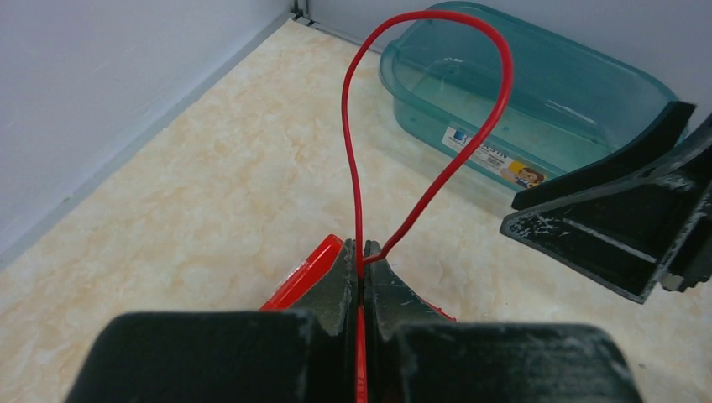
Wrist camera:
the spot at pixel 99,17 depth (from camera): 374mm
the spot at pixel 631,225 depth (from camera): 187mm
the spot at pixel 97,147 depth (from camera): 437mm
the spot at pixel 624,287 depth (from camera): 193mm
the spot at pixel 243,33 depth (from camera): 573mm
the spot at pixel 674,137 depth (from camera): 220mm
